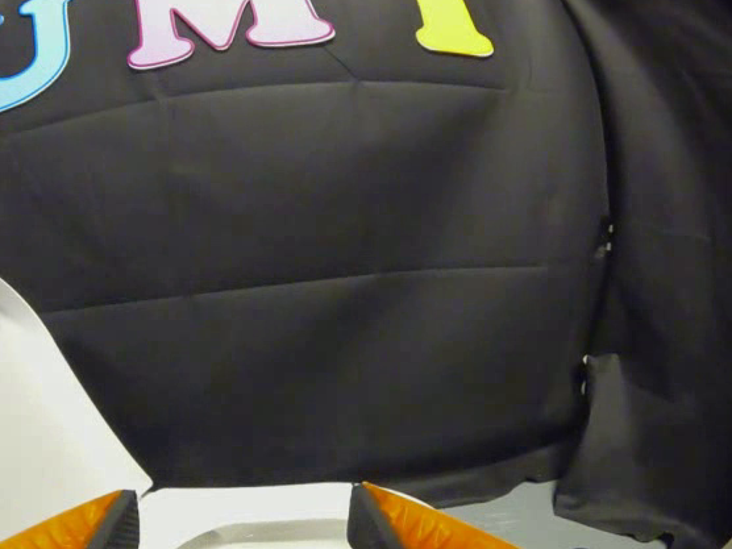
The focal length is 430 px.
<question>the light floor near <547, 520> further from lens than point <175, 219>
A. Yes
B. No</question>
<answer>A. Yes</answer>
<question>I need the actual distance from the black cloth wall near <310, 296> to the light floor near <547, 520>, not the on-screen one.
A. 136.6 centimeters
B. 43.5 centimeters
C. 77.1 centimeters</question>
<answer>C. 77.1 centimeters</answer>
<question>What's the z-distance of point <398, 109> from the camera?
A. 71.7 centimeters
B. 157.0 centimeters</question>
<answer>A. 71.7 centimeters</answer>
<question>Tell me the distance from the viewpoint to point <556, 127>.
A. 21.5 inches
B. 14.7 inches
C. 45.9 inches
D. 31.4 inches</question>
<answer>D. 31.4 inches</answer>
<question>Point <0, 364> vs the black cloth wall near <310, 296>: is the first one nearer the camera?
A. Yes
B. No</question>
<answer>A. Yes</answer>
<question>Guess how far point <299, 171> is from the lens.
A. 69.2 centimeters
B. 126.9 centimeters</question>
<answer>A. 69.2 centimeters</answer>
